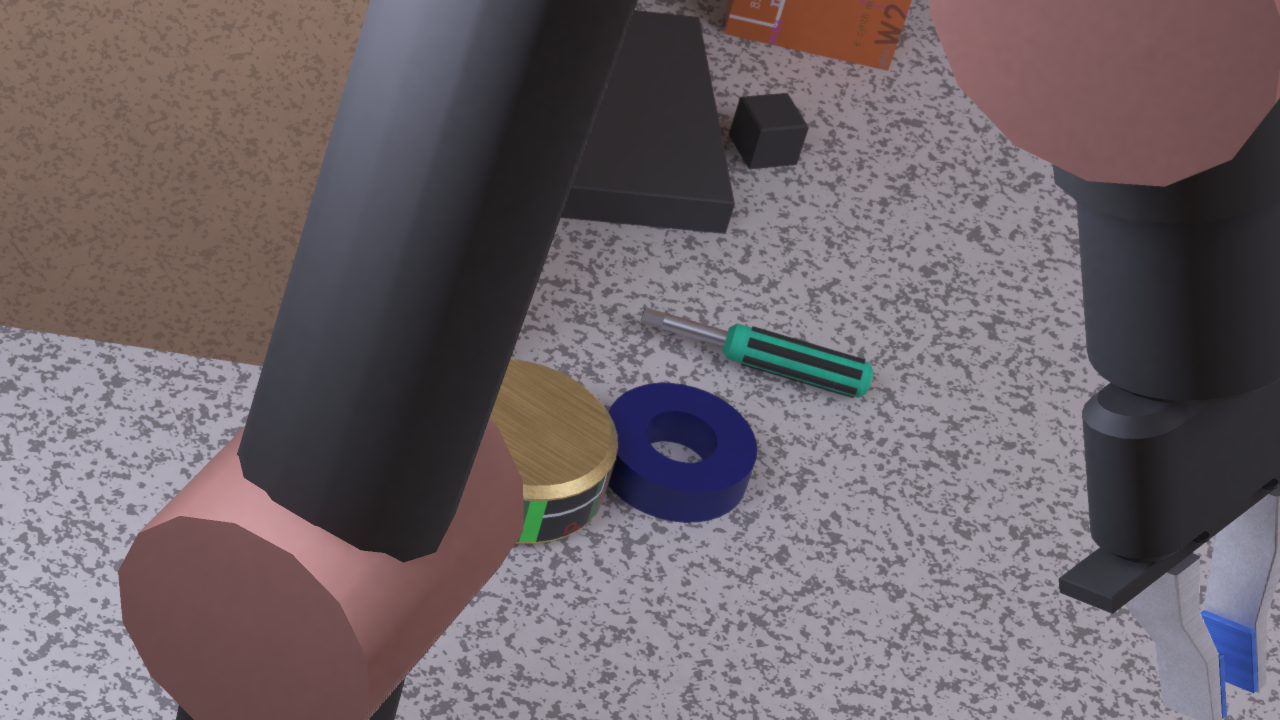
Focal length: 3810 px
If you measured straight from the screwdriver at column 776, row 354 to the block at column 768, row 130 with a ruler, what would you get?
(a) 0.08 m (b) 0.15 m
(b)

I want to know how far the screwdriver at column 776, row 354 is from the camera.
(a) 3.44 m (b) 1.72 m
(b)

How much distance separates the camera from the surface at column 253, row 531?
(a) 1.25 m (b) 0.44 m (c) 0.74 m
(a)

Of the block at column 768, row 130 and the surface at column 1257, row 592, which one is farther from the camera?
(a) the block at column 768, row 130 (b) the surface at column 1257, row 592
(a)

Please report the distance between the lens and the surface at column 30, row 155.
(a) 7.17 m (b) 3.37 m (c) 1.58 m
(c)

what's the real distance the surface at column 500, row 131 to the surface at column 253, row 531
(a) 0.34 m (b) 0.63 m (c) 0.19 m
(c)

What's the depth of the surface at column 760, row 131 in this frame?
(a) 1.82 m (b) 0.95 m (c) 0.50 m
(a)

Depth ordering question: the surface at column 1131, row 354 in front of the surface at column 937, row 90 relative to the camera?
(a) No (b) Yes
(b)

